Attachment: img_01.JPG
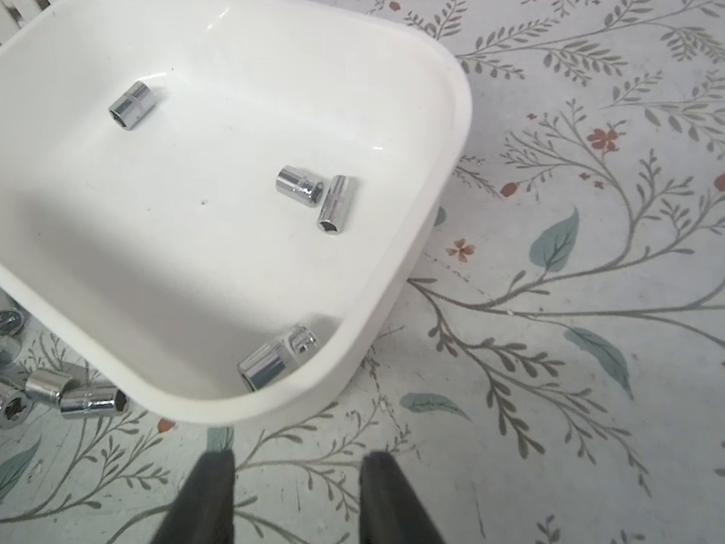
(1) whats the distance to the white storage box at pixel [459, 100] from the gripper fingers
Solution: 12.9 cm.
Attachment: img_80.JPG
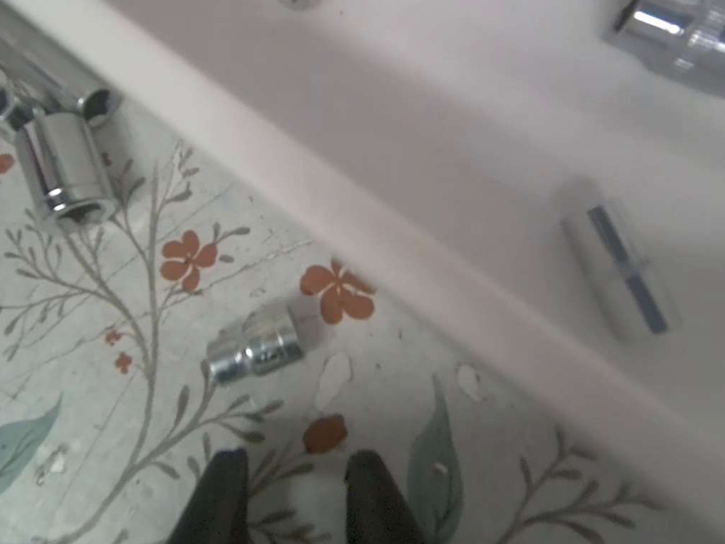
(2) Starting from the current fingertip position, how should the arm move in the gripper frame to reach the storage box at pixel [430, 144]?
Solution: 3.2 cm right, 5.0 cm up and 4.6 cm forward.
